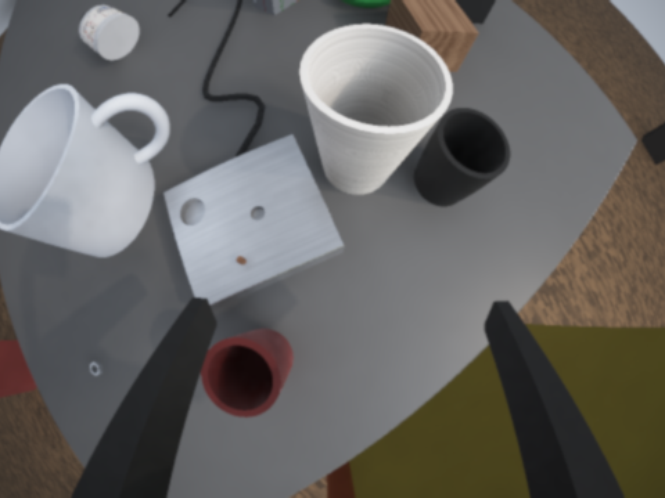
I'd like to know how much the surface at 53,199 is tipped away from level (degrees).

89

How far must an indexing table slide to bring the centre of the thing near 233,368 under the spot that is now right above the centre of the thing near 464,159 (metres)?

0.17

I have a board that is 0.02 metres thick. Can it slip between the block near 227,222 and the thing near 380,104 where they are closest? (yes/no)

no

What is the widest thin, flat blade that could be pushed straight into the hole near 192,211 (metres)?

0.02

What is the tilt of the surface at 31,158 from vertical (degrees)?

0

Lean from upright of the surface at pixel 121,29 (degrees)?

0

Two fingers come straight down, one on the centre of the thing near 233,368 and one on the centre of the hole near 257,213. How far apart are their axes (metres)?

0.09

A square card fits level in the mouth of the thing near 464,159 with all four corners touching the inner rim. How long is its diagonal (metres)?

0.04

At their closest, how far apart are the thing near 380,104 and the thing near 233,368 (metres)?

0.09

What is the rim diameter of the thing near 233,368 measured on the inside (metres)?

0.03

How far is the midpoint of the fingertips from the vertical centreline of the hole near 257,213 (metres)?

0.07

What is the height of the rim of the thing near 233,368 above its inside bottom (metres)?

0.06

